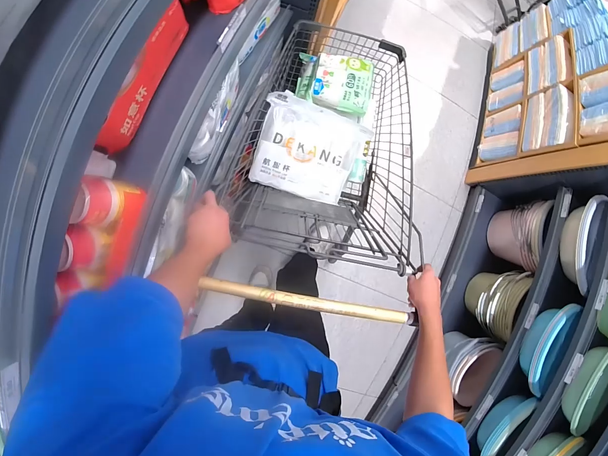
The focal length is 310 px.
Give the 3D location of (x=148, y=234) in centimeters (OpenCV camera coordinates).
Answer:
(-27.5, 0.9, 50.1)

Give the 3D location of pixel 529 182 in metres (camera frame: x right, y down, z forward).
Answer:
(1.106, -0.235, 1.202)

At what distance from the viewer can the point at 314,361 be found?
679mm

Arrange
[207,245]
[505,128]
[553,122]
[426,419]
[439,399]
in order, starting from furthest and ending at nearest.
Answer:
[505,128] → [553,122] → [207,245] → [439,399] → [426,419]

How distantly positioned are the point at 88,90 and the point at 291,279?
4.040 feet

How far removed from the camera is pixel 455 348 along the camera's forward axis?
140.8cm

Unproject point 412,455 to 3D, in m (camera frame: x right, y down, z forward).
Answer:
(0.135, 0.266, 0.277)

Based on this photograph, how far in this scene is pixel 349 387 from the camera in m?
1.772

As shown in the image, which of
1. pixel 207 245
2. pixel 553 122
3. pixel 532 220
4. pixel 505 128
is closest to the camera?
pixel 207 245

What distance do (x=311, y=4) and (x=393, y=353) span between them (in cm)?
180.4

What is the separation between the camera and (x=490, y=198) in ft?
5.049

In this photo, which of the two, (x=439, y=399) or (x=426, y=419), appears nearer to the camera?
(x=426, y=419)

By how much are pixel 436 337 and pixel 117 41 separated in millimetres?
651

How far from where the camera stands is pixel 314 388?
56.1cm

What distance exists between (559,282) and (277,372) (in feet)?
4.052

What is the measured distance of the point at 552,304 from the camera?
38.32 inches

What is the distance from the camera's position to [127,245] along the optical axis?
469 millimetres

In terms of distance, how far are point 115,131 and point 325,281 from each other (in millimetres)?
1363

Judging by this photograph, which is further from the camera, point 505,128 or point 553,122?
point 505,128

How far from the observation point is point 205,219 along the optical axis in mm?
601

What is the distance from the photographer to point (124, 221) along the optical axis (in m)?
0.466

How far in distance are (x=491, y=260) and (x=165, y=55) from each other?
1.898 m

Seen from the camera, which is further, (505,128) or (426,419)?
(505,128)
